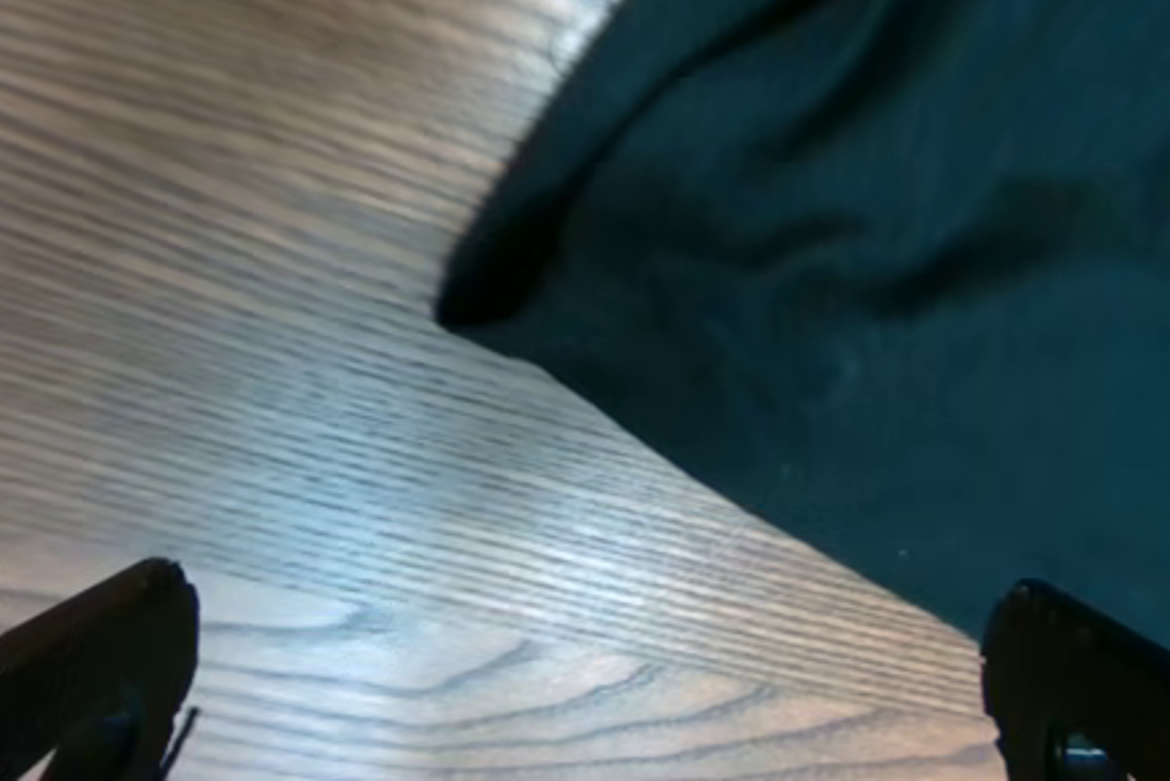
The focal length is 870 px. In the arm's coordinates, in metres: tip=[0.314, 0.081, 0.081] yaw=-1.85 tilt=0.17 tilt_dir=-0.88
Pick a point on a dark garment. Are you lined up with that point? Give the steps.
Dark garment: at (958, 230)
Spot straight below the gripper: (553, 333)
Gap right in the picture ~ 0.084 m
Gap up in the picture ~ 0.020 m
Picture right, in the arm's axes = (cos(yaw), sin(yaw)) = (cos(-1.85), sin(-1.85)) = (-0.276, -0.961)
Picture up, in the arm's axes = (-sin(yaw), cos(yaw)) = (0.961, -0.276)
Move = gap right * picture right + gap up * picture up = 0.084 * (-0.276, -0.961) + 0.020 * (0.961, -0.276) = (-0.004, -0.086) m
Goal = tip + move = (0.314, 0.081) + (-0.004, -0.086) = (0.310, -0.005) m
Distance to move = sqrt((-0.004)**2 + (-0.086)**2) = 0.086 m
Lined up (within 0.02 m)? 0.086 >= 0.02, so no
